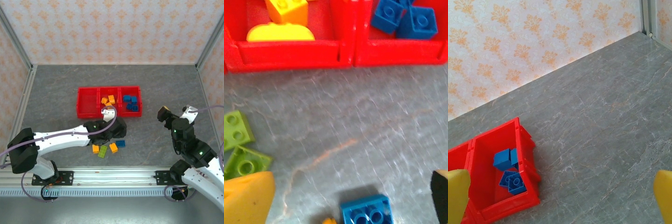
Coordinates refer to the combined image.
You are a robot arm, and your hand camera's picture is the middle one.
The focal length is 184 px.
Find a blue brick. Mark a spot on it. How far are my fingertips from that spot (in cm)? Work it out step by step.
Where the fingertips would meet: at (350, 180), depth ≈ 9.4 cm
Blue brick: at (366, 212), depth ≈ 18.2 cm
Forward = object depth - fingertip depth = 18.2 - 9.4 = 8.8 cm
Right of the fingertips ≈ 1.7 cm
Down from the fingertips ≈ 6.5 cm
Total distance = sqrt(forward^2 + right^2 + down^2) = sqrt(8.8^2 + 1.7^2 + 6.5^2) = 11.1 cm
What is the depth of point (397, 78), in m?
0.24
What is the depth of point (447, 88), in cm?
25.3
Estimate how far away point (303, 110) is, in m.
0.21
